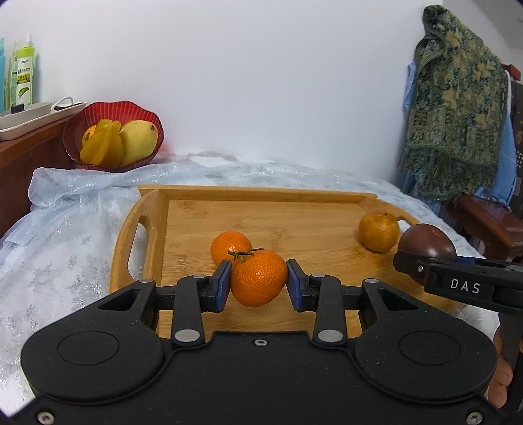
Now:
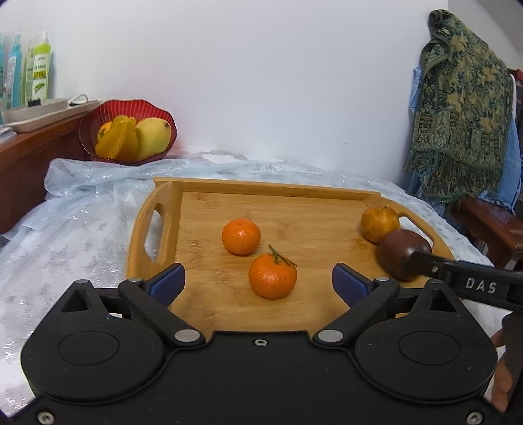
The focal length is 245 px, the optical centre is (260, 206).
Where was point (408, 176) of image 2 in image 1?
[402, 174]
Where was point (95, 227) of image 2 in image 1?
[79, 241]
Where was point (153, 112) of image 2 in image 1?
[139, 114]
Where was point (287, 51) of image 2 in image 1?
[277, 48]
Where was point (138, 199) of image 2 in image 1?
[123, 209]
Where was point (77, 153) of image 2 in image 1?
[62, 159]
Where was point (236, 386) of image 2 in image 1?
on the gripper
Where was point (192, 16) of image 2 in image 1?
[179, 14]
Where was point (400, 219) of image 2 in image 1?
[399, 224]
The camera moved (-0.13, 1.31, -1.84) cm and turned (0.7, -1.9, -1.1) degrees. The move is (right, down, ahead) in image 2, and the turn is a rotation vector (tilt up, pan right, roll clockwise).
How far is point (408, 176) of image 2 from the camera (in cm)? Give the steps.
In image 1: (402, 174)
Lens distortion: too large to triangulate
Estimated depth: about 76.0 cm
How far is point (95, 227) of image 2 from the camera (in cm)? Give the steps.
In image 1: (79, 241)
Lens distortion: too large to triangulate
Estimated depth: about 24.1 cm
